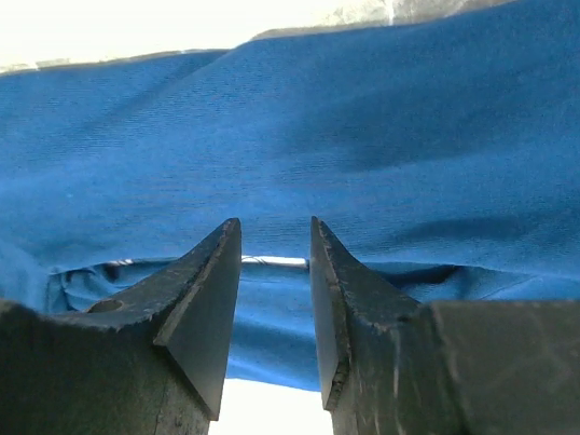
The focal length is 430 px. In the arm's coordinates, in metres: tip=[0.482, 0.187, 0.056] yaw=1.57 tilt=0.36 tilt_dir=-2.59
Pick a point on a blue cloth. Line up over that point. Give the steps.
Blue cloth: at (456, 144)
Where the gripper would land: (292, 180)
Error right in the image ≈ 0.061 m
Error up in the image ≈ 0.022 m
Image right, in the arm's axes = (cos(yaw), sin(yaw)) = (cos(1.57), sin(1.57)) = (0.001, 1.000)
Image up, in the arm's axes = (-sin(yaw), cos(yaw)) = (-1.000, 0.001)
Move = error right · image right + error up · image up = 0.061 · (0.001, 1.000) + 0.022 · (-1.000, 0.001) = (-0.022, 0.061) m
Goal = tip + move = (0.482, 0.187) + (-0.022, 0.061) = (0.460, 0.248) m
Length of the move = √((-0.022)² + 0.061²) = 0.065 m
Lined up before moving (within 0.02 m)? 0.065 ≥ 0.02, so no
